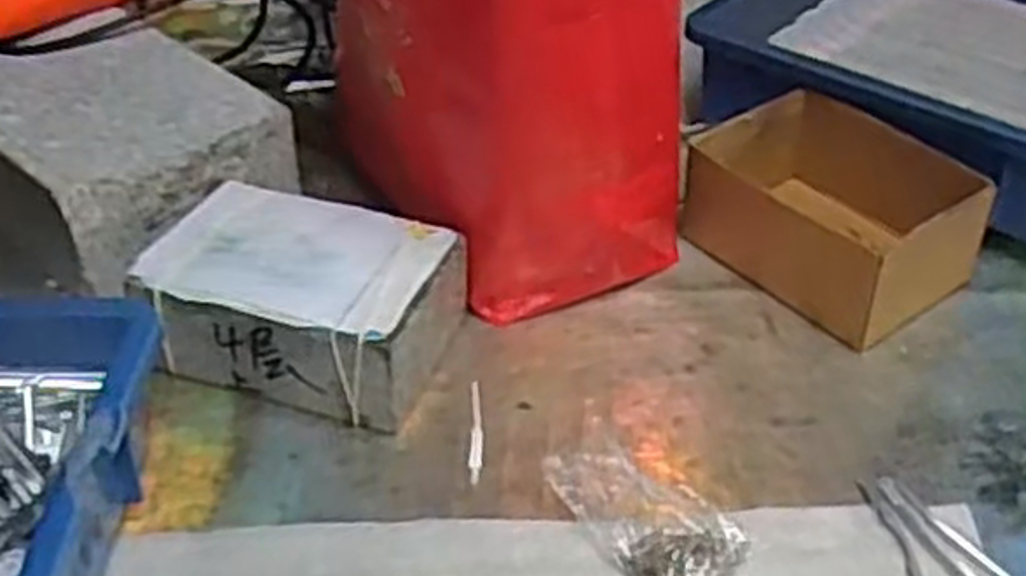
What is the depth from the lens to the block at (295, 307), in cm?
63.4
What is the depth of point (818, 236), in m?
0.688
